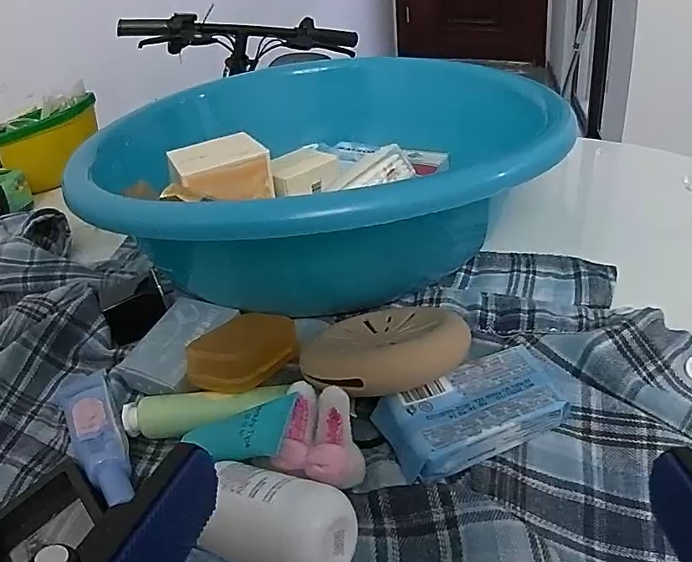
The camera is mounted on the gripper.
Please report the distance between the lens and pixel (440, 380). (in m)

0.220

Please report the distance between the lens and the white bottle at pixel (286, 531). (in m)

0.152

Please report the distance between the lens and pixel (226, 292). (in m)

0.277

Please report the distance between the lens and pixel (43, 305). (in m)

0.301

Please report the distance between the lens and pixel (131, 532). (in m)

0.074

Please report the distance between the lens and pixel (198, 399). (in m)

0.238

